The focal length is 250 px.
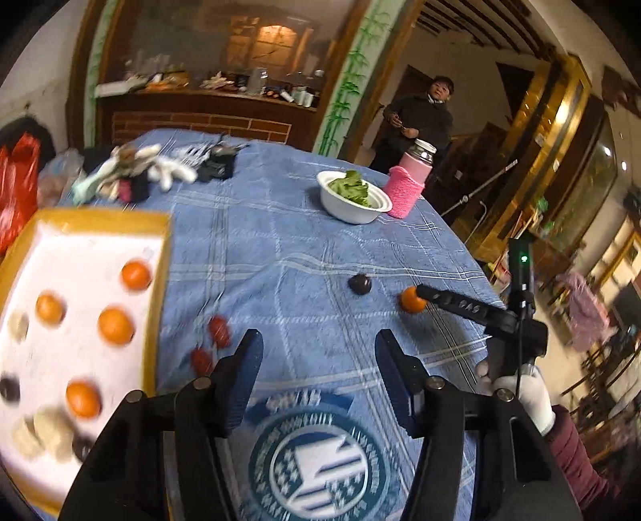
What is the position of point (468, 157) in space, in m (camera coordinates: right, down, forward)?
(2.264, -1.706, 2.974)

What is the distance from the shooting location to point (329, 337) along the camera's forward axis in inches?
10.11

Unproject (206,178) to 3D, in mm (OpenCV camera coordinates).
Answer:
(-200, -162, 383)

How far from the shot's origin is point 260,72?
0.848 meters

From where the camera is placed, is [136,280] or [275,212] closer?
[136,280]

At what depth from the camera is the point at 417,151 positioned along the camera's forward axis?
1.485 feet

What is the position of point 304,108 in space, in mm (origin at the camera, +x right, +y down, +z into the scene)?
(-74, -782, 1006)

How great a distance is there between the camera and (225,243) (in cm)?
30.4

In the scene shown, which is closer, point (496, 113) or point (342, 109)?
point (342, 109)

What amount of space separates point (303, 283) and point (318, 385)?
0.417ft

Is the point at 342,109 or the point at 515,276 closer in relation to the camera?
the point at 515,276

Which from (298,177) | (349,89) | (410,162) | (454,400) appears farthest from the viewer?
(349,89)

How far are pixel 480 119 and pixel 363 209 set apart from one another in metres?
5.442

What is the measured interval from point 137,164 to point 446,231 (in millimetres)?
687

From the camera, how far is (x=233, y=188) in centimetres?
40.0

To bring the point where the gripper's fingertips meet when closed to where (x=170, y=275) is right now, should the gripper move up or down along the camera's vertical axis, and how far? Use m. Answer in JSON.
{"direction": "up", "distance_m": 0.028}

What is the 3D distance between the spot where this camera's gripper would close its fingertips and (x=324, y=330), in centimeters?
13.5

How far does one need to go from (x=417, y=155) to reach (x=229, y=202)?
1.267 feet

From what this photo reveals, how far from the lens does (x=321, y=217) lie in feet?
1.411

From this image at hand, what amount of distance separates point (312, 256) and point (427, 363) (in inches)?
8.20

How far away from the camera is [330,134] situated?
50.56 inches

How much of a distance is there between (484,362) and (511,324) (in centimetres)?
6.0

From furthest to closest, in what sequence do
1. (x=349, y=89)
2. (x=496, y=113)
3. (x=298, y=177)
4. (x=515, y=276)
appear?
(x=496, y=113), (x=349, y=89), (x=298, y=177), (x=515, y=276)

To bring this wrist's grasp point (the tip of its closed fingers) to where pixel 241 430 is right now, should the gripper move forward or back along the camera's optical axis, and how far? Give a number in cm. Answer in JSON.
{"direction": "forward", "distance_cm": 2.5}

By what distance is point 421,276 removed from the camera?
403mm

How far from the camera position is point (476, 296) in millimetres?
425

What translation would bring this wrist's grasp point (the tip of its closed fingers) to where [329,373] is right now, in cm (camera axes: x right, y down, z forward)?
(1.0, 6.6, 9.5)
